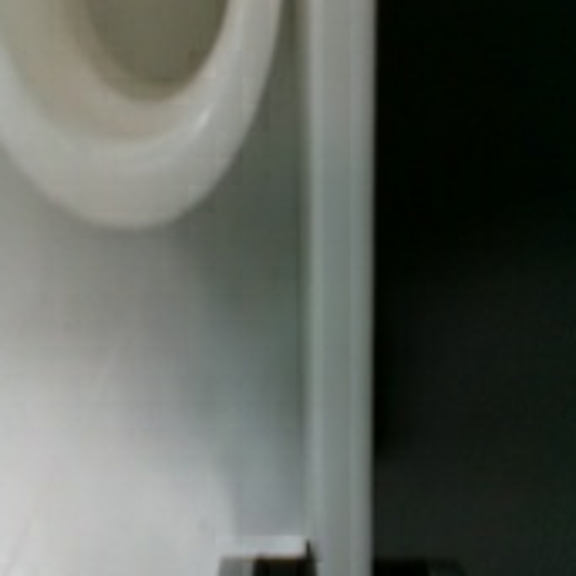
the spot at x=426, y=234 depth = 9 centimetres
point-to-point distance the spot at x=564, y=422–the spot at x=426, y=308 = 3 centimetres
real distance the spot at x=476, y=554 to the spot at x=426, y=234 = 4 centimetres
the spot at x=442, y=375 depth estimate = 10 centimetres
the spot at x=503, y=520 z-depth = 11 centimetres
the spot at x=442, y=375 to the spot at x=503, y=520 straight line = 2 centimetres
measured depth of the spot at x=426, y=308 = 10 centimetres
